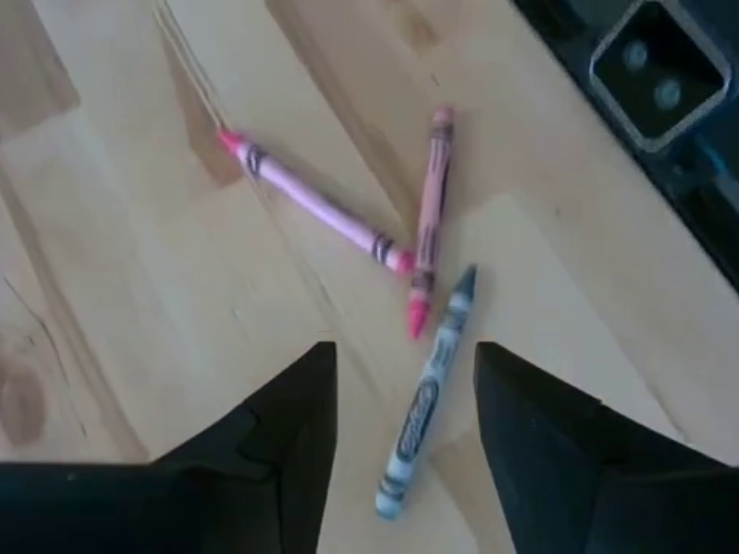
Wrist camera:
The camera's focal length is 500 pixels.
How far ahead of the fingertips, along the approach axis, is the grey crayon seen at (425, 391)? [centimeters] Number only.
5.6
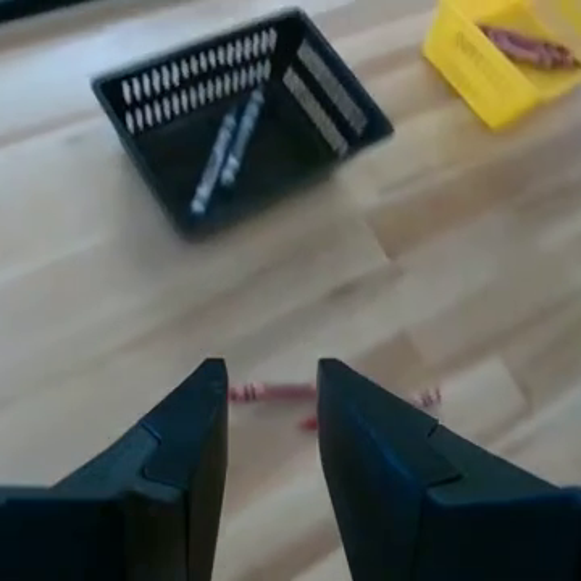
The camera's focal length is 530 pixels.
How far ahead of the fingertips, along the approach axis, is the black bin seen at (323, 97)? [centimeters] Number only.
28.7
